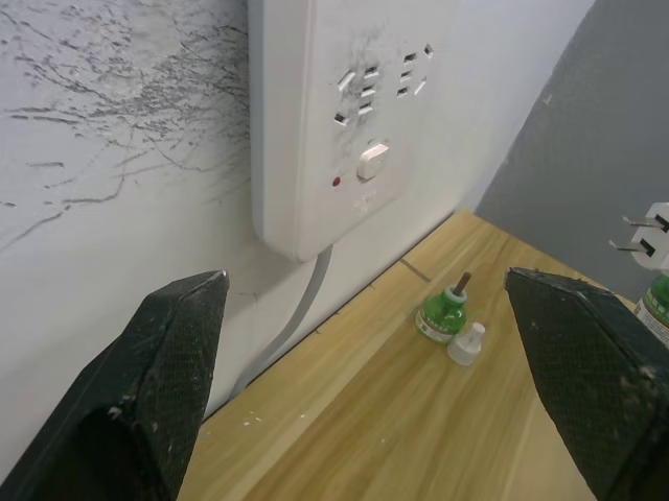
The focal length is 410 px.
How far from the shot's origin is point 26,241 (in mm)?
108

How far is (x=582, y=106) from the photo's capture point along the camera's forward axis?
67.0 cm

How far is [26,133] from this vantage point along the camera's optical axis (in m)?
0.093

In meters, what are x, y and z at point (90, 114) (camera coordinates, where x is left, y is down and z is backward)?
(0.061, -0.033, -0.103)

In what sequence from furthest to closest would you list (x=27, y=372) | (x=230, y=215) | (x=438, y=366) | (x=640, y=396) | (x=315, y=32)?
(x=438, y=366)
(x=230, y=215)
(x=27, y=372)
(x=315, y=32)
(x=640, y=396)

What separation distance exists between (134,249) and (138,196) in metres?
0.021

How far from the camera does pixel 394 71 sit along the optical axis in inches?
5.75

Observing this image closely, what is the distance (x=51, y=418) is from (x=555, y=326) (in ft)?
0.288

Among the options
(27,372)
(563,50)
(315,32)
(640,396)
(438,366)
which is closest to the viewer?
(640,396)

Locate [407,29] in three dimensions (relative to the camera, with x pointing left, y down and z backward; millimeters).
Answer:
(-24, -74, -139)

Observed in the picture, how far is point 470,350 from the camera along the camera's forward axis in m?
0.375

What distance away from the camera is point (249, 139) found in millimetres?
154

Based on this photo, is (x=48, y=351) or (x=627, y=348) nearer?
(x=627, y=348)

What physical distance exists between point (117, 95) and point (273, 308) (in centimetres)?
17.8

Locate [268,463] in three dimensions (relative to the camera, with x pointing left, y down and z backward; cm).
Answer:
(4.5, 14.4, -27.5)

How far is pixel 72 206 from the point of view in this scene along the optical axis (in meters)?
0.112

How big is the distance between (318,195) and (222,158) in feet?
0.121

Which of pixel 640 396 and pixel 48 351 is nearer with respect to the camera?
pixel 640 396

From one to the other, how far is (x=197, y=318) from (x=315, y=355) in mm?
278

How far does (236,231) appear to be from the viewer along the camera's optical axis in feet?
0.584

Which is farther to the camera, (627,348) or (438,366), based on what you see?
(438,366)

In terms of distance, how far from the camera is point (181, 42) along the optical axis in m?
0.112

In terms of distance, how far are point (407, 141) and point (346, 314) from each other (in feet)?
0.769
